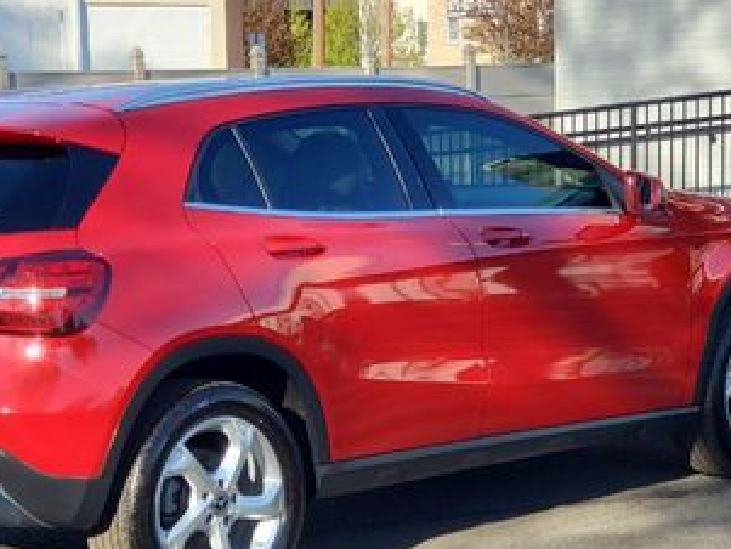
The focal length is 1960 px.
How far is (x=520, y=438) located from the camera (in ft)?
23.6

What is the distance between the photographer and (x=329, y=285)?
6.51 m

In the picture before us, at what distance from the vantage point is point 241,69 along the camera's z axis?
4640cm

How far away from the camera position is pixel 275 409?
254 inches

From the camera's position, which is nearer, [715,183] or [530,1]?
[715,183]

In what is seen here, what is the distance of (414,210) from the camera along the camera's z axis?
694 cm

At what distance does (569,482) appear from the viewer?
27.3 ft

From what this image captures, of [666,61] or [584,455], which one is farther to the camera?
[666,61]

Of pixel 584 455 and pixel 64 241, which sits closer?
pixel 64 241

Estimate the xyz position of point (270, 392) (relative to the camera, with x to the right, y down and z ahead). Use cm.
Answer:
(-32, 39, 652)

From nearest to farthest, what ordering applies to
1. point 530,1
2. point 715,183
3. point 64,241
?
point 64,241, point 715,183, point 530,1

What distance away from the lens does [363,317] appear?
6594 millimetres

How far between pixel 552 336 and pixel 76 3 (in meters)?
36.3

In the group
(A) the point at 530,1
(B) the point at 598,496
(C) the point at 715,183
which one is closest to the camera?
(B) the point at 598,496

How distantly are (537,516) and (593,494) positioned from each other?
46 cm

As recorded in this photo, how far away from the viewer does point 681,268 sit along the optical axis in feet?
25.6

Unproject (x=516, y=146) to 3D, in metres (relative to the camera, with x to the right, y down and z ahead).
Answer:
(0.57, -0.49, 7.48)

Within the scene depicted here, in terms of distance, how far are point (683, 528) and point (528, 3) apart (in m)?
59.7

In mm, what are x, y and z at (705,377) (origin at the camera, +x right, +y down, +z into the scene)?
(1365, 415, 7923)

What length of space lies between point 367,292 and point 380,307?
0.24ft

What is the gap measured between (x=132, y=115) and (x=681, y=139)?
41.3ft

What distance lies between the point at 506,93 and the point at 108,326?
29.2 m

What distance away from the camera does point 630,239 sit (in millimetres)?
7607
